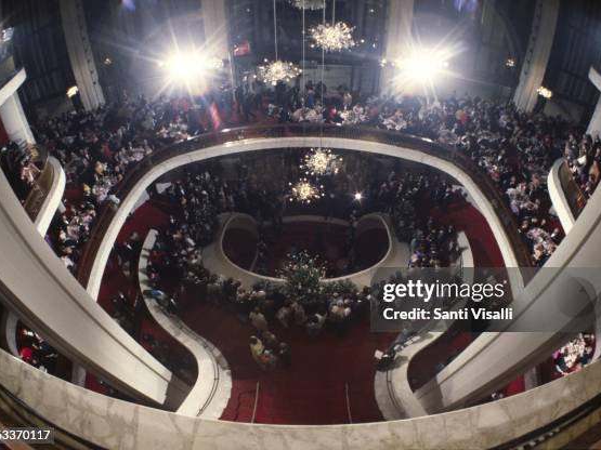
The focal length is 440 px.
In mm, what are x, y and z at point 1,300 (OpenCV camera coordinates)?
(-3485, 878, 5202)

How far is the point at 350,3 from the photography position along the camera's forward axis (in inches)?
609

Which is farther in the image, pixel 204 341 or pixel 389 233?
pixel 389 233

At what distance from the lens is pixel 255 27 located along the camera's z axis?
16169mm

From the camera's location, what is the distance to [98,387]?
30.0ft

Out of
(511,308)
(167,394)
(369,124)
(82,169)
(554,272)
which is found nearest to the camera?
(554,272)

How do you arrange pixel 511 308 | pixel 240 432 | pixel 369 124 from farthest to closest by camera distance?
pixel 369 124 → pixel 511 308 → pixel 240 432

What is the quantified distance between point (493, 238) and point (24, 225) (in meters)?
11.7

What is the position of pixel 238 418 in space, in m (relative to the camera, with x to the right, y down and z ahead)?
(-1.18, 3.72, 8.46)

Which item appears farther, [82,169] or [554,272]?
[82,169]

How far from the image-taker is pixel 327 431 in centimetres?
295

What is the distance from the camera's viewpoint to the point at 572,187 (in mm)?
9339

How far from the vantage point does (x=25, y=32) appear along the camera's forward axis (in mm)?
13079

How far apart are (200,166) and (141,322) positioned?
733cm

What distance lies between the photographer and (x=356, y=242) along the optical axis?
598 inches

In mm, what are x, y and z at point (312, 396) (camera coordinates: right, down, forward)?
(245, 3477, 8880)

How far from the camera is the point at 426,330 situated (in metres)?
10.3

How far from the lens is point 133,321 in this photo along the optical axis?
1077 cm

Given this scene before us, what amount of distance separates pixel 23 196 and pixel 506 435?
10381mm

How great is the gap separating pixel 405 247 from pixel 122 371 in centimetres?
898

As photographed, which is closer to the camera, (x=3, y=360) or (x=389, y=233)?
(x=3, y=360)

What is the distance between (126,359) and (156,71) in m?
12.2

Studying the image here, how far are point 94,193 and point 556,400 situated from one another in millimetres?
11323
